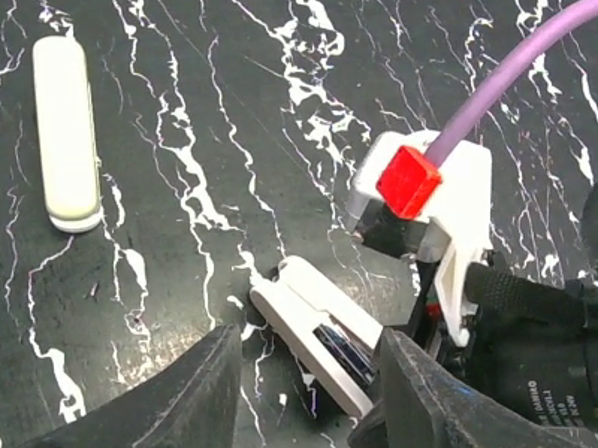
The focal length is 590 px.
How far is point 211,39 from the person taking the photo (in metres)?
0.428

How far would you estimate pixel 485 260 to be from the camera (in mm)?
249

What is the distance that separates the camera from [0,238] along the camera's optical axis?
1.138ft

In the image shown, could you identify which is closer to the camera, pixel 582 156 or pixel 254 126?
pixel 254 126

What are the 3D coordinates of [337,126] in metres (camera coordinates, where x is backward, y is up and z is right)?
(-0.433, 0.071, 0.028)

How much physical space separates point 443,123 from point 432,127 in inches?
0.44

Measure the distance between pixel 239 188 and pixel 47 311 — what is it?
142 mm

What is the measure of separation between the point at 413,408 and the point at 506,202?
386 mm

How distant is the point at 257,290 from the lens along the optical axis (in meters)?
0.353

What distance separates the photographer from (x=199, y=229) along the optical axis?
381 mm

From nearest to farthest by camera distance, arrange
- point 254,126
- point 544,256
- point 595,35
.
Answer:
point 254,126
point 544,256
point 595,35

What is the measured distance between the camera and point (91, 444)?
0.074 m

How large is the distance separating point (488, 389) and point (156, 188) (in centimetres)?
24.4

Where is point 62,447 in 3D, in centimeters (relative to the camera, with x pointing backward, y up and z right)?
(-7.2, -2.8, -3.0)

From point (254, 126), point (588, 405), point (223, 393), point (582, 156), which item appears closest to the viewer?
point (223, 393)

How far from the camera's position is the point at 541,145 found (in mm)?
481

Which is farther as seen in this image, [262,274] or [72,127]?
[262,274]

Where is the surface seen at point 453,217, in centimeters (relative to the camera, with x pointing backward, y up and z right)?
(-19.9, 0.2, 5.3)

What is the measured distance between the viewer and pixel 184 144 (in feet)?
1.302

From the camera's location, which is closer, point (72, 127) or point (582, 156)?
point (72, 127)

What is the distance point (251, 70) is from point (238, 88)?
0.019m

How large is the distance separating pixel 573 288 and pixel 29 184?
0.308 meters

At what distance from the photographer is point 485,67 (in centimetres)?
49.0
